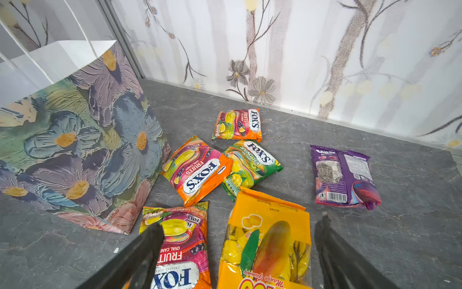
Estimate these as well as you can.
Prompt: Which side of the orange chip packet at (x=196, y=170), right or left in the camera view, faces away from the yellow mango gummy packet at (x=267, y=246)?
Response: left

Prompt: Which side of the orange chip packet at (x=196, y=170) is the inner side, facing the yellow mango gummy packet at (x=267, y=246), in the image, right or left?
Response: right

Prompt: Splitting the photo into two halves along a vertical line through the gripper, is the green packet at (x=254, y=163) found in the left or right part?
Response: right

Prompt: Moving at the same steady speed straight from the camera, which could the gripper reach first, the orange chip packet at (x=196, y=170) or the yellow mango gummy packet at (x=267, y=246)?
Response: the yellow mango gummy packet

Prompt: Which way should the gripper move sideways to back away from the green packet at (x=254, y=163), left or right, from the camera's view?
Response: left

Prompt: By the rule that equal-sized things look smaller with distance, which of two equal-sized objects at these positions would seem largest, the orange chip packet at (x=196, y=170) or the yellow mango gummy packet at (x=267, y=246)?
Response: the yellow mango gummy packet

